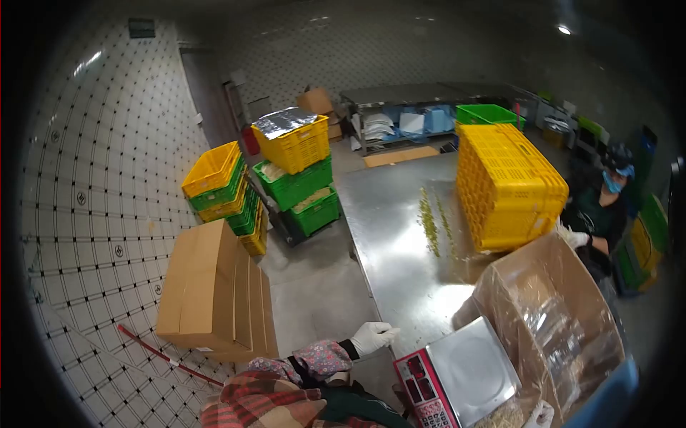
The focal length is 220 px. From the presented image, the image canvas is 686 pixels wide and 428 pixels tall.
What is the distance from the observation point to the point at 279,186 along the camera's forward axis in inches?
59.63

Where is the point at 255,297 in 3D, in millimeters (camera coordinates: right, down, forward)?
(-650, 584, 1308)

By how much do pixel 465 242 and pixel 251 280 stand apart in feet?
4.37

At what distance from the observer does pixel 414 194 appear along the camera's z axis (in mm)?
1143

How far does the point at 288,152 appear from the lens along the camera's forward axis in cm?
134.5

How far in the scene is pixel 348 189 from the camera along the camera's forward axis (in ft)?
3.99

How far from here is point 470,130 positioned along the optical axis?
892 millimetres

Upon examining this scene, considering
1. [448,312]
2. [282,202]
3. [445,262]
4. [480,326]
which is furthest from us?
[282,202]

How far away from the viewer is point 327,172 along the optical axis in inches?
71.09

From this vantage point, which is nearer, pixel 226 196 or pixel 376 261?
pixel 376 261

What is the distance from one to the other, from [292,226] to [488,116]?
199.5cm

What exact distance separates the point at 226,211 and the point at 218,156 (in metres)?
0.61

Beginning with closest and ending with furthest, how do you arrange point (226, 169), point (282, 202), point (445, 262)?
point (445, 262) → point (226, 169) → point (282, 202)

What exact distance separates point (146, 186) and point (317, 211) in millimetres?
1309

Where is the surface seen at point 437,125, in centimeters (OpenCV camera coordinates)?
(139.6, -139.6, 319.6)

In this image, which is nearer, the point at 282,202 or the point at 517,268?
the point at 517,268

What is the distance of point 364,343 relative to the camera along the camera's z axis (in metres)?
0.42

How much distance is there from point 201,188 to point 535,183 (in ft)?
6.26

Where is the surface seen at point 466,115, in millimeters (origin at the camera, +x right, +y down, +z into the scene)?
(938, -782, 1492)

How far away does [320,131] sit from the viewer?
1443 mm

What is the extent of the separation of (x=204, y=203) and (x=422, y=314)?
1.61m

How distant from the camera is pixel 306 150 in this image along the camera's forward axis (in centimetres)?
144.1
